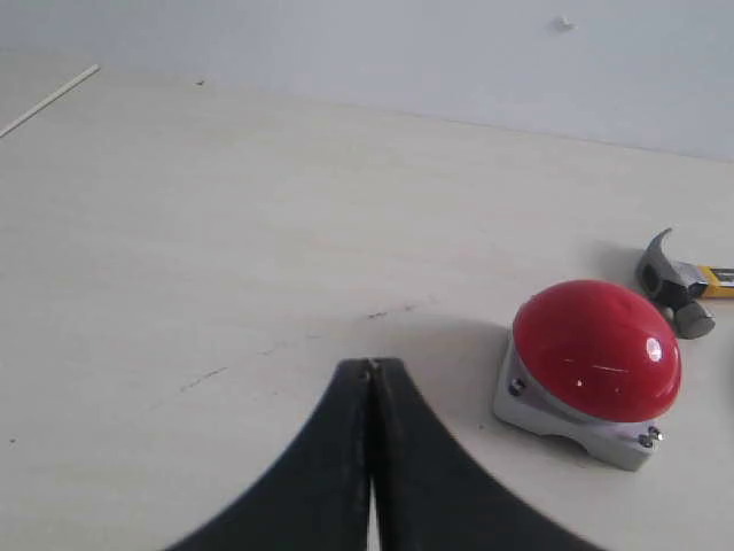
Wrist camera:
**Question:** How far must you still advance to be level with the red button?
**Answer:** ~5.5 in

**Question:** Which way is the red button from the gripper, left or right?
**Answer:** right

